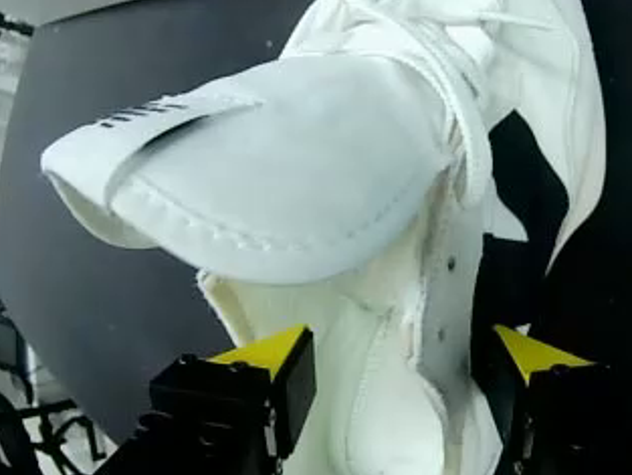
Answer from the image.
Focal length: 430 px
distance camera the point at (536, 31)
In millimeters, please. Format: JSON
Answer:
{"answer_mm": 114}
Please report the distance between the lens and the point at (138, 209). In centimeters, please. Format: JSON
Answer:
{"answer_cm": 5.1}
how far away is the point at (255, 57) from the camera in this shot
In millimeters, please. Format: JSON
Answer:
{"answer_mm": 246}
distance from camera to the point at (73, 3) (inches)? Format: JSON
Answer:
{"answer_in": 13.6}
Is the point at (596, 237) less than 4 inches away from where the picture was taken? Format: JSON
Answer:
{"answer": false}
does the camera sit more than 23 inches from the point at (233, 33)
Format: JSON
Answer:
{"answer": false}
